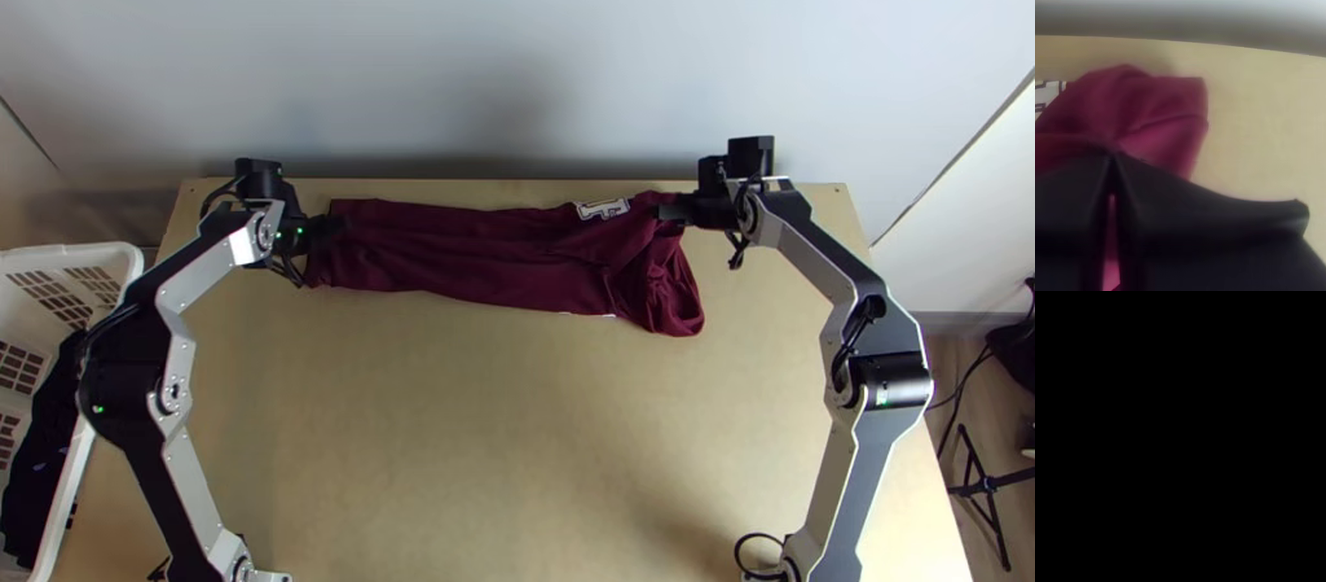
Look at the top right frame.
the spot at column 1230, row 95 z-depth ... 19.0 cm
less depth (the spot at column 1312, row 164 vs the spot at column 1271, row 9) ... The spot at column 1312, row 164
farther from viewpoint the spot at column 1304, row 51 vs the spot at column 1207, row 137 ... The spot at column 1304, row 51
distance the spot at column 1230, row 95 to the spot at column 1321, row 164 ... 8.2 cm
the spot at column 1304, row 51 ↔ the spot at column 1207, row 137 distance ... 27.7 cm
